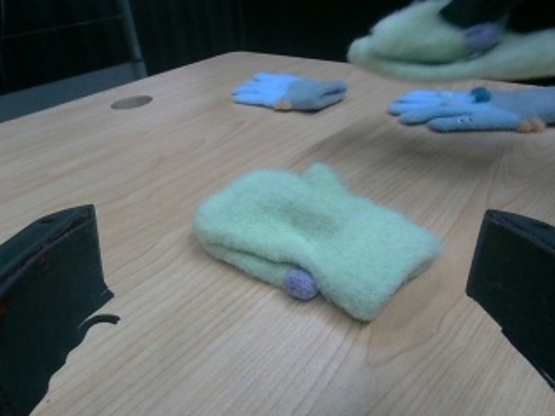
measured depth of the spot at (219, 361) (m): 0.147
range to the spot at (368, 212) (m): 0.192
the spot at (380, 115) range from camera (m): 0.349
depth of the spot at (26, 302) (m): 0.064
